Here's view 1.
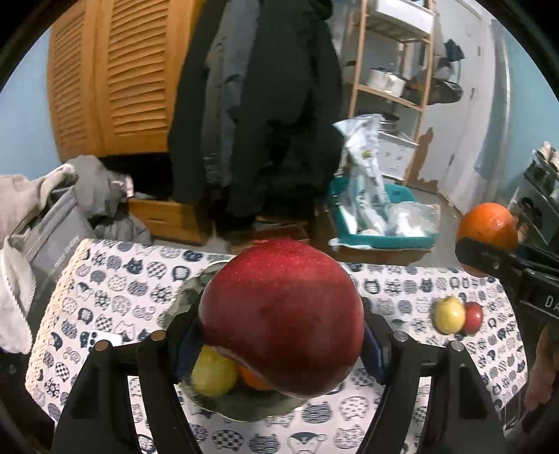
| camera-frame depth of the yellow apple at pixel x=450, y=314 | 29.2 centimeters |
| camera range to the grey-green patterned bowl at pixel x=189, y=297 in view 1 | 33.0 centimeters |
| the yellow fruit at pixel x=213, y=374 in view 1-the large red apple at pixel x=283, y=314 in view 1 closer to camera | the large red apple |
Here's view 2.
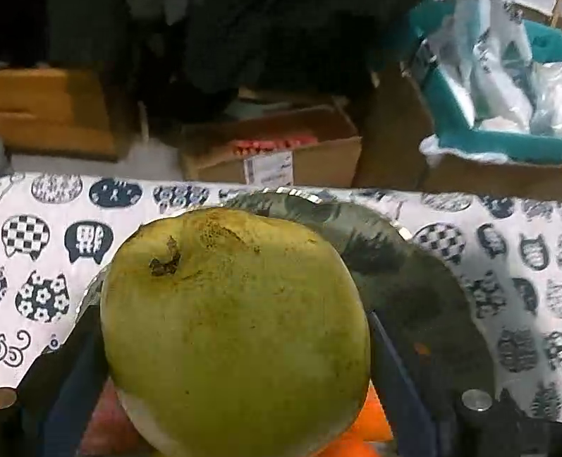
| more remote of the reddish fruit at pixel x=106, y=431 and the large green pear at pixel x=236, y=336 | the reddish fruit |
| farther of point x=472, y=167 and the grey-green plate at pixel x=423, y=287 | point x=472, y=167 |
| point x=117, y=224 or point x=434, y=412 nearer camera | point x=434, y=412 |
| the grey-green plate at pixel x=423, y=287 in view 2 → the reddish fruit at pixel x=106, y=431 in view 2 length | 20.4 centimeters |
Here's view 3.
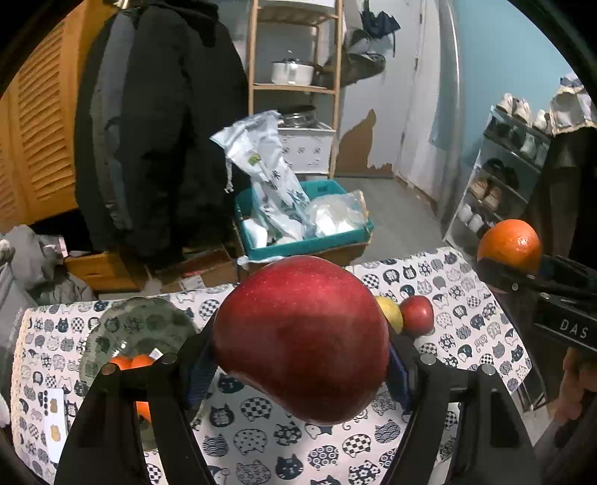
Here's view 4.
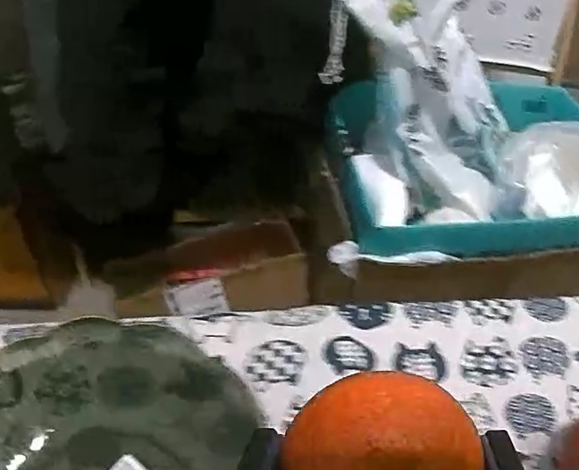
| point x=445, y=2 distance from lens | 57.7 centimeters |
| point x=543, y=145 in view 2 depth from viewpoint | 45.7 centimeters |
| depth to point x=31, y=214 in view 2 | 28.7 centimeters |
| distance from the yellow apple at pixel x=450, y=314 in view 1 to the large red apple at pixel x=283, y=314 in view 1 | 41.7 centimeters |
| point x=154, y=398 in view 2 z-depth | 8.3 centimeters |
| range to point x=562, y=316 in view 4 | 38.2 centimeters |
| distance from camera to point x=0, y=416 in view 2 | 6.2 centimeters |
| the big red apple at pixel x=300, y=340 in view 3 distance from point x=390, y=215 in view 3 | 147.6 centimeters |
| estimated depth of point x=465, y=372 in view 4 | 35.9 centimeters |
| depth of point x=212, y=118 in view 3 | 46.6 centimeters |
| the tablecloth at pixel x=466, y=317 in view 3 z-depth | 38.1 centimeters |
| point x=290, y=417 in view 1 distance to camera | 21.2 centimeters |
